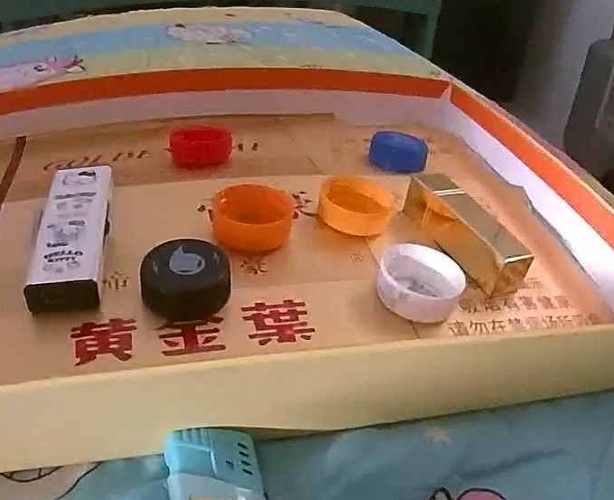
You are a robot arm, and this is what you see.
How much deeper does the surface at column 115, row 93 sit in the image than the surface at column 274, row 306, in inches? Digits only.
4.3
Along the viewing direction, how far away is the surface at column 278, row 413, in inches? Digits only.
5.2
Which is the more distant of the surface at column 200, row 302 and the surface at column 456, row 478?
surface at column 200, row 302
